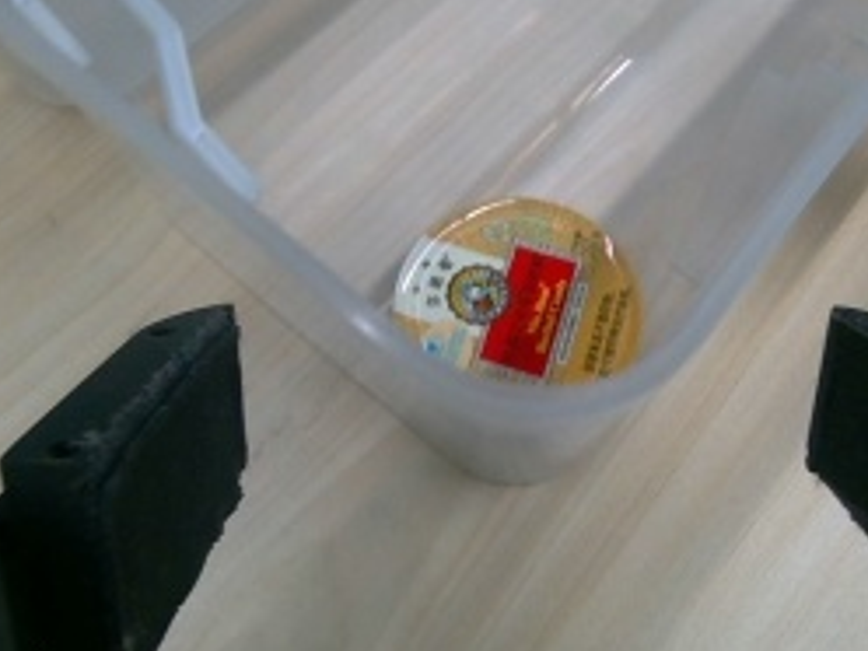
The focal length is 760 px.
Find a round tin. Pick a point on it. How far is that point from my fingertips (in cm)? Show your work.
Where the fingertips would meet: pixel (527, 351), depth ≈ 11.4 cm
Round tin: pixel (516, 288), depth ≈ 21.4 cm
Ahead = object depth - fingertip depth = 21.4 - 11.4 = 10.0 cm
Right of the fingertips ≈ 0.6 cm
Down from the fingertips ≈ -1.1 cm
Straight-line distance = sqrt(ahead^2 + right^2 + down^2) = sqrt(10.0^2 + 0.6^2 + (-1.1)^2) = 10.1 cm
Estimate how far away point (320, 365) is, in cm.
23.4
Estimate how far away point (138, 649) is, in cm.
6.9
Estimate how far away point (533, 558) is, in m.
0.211
